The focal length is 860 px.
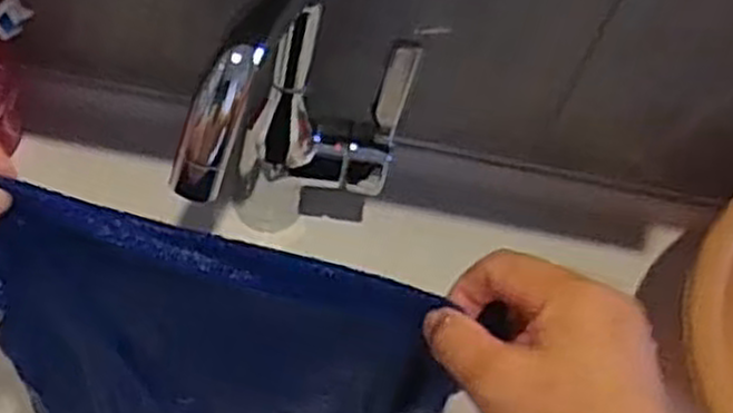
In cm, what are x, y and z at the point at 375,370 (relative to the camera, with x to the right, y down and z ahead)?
(0.4, 8.0, 41.9)

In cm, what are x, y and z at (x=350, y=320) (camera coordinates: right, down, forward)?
(-0.8, 5.3, 39.7)

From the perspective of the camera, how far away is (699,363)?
49.2cm

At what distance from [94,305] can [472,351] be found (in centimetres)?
18.0

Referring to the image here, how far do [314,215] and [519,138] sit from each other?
149 millimetres

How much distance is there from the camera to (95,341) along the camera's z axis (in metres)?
0.412

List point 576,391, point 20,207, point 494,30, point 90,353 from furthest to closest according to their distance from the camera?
point 494,30, point 90,353, point 20,207, point 576,391

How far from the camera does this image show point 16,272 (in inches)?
14.70

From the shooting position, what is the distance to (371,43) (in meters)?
0.552

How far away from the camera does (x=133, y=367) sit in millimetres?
426

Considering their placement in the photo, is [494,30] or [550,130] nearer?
[494,30]

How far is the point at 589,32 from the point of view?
0.553 metres

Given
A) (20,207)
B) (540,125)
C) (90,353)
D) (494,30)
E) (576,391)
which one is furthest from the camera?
(540,125)

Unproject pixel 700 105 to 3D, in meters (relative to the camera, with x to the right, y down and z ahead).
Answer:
(0.207, -0.063, 0.591)

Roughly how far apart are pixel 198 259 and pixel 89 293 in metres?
0.059

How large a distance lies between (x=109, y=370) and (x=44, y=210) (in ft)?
0.360

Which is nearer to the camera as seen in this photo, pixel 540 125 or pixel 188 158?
pixel 188 158

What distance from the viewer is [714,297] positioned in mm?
510

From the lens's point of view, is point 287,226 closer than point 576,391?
No

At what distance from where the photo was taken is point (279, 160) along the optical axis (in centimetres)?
53.8

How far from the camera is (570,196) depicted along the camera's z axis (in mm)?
647

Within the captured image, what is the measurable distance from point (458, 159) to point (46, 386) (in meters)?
0.333

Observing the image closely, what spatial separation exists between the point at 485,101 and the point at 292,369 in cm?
24.9
